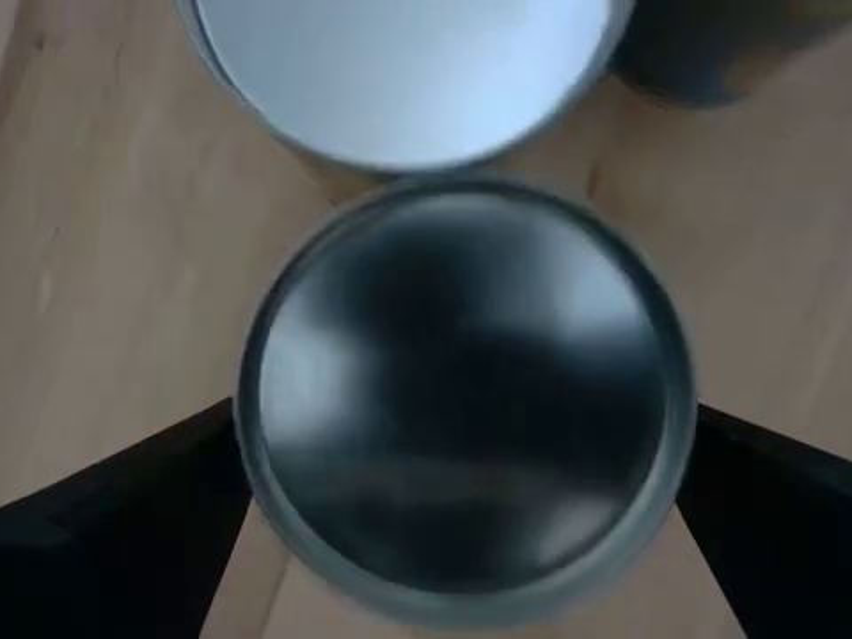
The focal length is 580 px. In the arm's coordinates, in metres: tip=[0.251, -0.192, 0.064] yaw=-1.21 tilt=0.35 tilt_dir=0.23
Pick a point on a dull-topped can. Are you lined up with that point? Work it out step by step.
Dull-topped can: pixel (465, 400)
Where the gripper would land: (468, 425)
Offset right in the image ~ -0.004 m
Offset up in the image ~ 0.009 m
Image right, in the arm's axes = (cos(yaw), sin(yaw)) = (cos(-1.21), sin(-1.21)) = (0.353, -0.936)
Image up, in the arm's axes = (-sin(yaw), cos(yaw)) = (0.936, 0.353)
Move = offset right * image right + offset up * image up = -0.004 * (0.353, -0.936) + 0.009 * (0.936, 0.353) = (0.007, 0.007) m
New position = tip + move = (0.251, -0.192) + (0.007, 0.007) = (0.258, -0.185) m
Distance to move = sqrt(0.007**2 + 0.007**2) = 0.010 m
Lined up (within 0.02 m)? 0.010 < 0.02, so yes
